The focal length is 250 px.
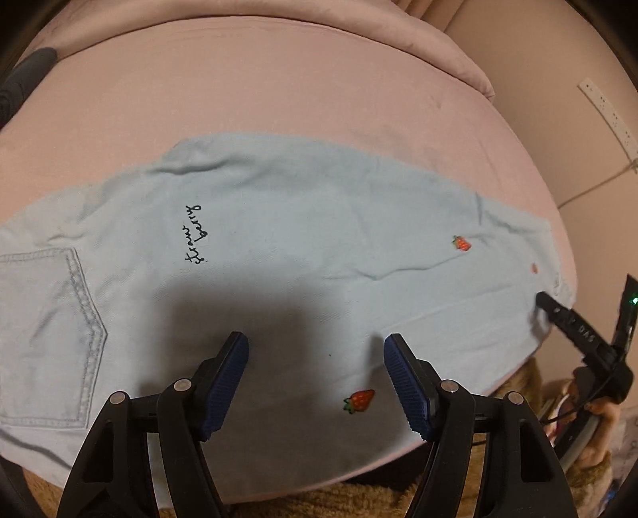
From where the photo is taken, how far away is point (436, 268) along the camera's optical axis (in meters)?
0.162

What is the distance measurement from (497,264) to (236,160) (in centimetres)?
23.6

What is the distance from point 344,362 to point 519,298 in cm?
20.7

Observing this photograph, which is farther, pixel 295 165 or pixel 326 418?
pixel 295 165

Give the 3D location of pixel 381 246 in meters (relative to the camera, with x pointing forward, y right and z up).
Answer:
(0.151, 0.040, 0.018)

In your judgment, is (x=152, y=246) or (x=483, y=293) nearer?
(x=152, y=246)

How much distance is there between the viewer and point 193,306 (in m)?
0.106

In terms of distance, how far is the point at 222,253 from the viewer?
0.118 m

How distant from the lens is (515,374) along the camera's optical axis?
6.51 inches

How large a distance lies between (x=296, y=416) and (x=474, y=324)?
0.141 m

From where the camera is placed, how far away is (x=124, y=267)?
0.099m

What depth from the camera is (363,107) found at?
0.675 feet

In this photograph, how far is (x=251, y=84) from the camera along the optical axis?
6.80 inches

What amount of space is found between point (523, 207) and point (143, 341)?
46.6cm

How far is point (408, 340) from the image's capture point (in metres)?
0.136

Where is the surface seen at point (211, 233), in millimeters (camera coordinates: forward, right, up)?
(119, -55, 22)

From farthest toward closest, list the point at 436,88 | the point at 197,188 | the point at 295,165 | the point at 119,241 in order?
1. the point at 436,88
2. the point at 295,165
3. the point at 197,188
4. the point at 119,241

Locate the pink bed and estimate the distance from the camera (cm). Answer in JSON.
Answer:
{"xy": [278, 87], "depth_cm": 18.0}
